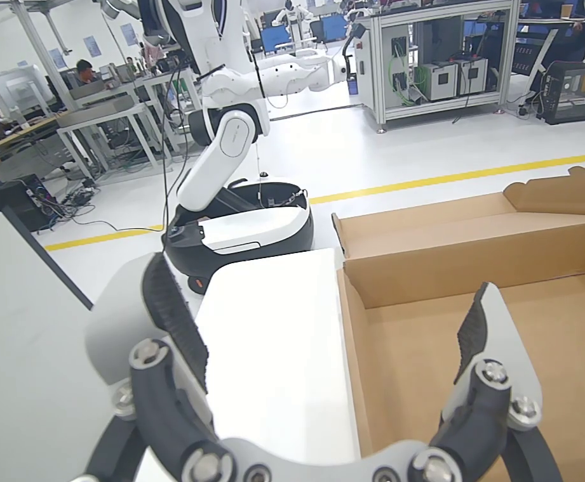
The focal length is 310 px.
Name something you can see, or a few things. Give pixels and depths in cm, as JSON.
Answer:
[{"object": "framed workbench", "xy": [444, 69], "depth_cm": 261.3}]

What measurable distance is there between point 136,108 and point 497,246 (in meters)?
3.495

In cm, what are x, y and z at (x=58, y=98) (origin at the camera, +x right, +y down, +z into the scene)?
(-261.4, -159.3, 360.2)

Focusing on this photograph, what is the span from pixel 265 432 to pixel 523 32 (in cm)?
362.9

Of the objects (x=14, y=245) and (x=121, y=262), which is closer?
(x=14, y=245)

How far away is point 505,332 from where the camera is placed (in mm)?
88

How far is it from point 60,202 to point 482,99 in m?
4.176

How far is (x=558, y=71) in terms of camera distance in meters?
2.190

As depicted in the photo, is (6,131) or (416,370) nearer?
(416,370)

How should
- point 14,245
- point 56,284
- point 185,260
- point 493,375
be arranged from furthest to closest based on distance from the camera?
point 185,260, point 56,284, point 14,245, point 493,375

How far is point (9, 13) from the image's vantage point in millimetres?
4005

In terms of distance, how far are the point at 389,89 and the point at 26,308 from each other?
3053mm

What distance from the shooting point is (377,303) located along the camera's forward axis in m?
0.344

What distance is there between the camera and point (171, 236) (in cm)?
140.7

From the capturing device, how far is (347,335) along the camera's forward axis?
24.7cm

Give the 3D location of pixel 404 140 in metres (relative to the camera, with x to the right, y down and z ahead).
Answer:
(0.956, -0.863, 2.591)

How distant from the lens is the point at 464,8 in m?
2.411

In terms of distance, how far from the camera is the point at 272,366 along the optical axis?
32.7 cm
